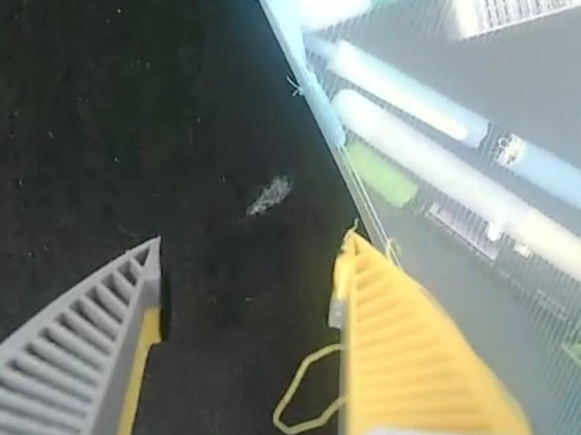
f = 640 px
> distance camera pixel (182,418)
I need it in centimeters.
Around 22.1 cm.
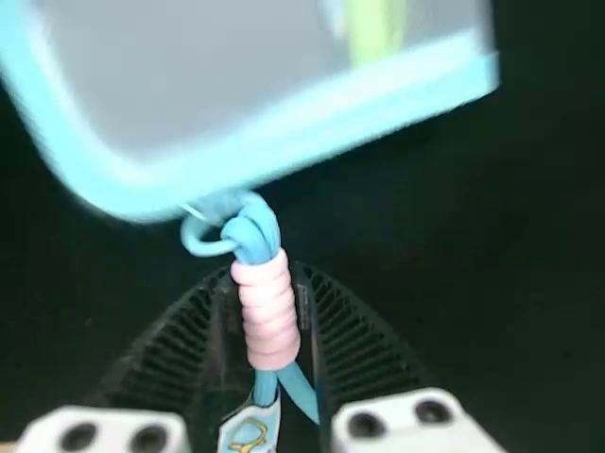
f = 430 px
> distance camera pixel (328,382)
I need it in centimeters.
Around 9.3 cm.
